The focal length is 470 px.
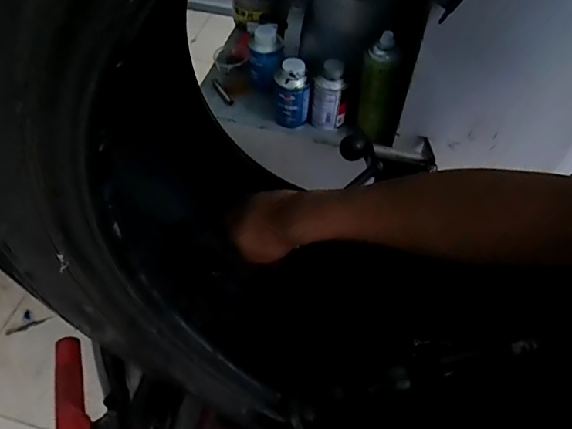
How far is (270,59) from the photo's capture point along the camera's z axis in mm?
840

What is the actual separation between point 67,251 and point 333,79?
0.573 m

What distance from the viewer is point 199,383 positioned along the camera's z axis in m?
0.410

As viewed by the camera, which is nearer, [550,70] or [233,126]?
[550,70]

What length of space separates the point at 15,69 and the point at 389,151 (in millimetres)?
564

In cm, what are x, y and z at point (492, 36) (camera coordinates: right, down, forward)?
(28.1, -24.2, 63.7)

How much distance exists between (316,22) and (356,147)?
10.12 inches

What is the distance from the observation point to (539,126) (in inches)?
25.81

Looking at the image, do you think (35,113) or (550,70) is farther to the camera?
(550,70)

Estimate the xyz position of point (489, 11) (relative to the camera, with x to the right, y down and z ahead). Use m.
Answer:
(0.269, -0.269, 0.620)

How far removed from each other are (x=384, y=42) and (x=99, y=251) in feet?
1.782

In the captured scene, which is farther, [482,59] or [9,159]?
[482,59]

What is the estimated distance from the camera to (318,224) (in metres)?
0.441

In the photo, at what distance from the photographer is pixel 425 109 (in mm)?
741

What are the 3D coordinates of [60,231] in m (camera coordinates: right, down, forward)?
(-0.139, 0.011, 0.290)

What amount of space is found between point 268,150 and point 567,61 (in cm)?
47.8

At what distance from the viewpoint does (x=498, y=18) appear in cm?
62.1

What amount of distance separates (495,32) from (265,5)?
0.503 m

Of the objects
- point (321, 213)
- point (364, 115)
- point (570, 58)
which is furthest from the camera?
point (364, 115)

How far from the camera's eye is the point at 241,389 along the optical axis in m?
0.416

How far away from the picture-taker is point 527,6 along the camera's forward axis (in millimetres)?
589

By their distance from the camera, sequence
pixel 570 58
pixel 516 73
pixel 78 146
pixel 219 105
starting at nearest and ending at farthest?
pixel 78 146
pixel 570 58
pixel 516 73
pixel 219 105

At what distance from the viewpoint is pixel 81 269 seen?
317 mm
